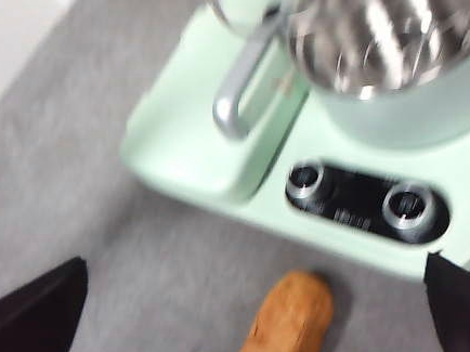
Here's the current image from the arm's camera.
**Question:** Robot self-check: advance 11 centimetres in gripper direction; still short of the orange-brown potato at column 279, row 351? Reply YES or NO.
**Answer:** YES

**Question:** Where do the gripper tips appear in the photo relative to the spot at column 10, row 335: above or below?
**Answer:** above

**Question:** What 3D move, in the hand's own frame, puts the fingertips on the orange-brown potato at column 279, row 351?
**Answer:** right: 1.7 centimetres, down: 19.4 centimetres, forward: 18.0 centimetres

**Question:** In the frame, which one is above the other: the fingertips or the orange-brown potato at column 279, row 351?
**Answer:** the fingertips

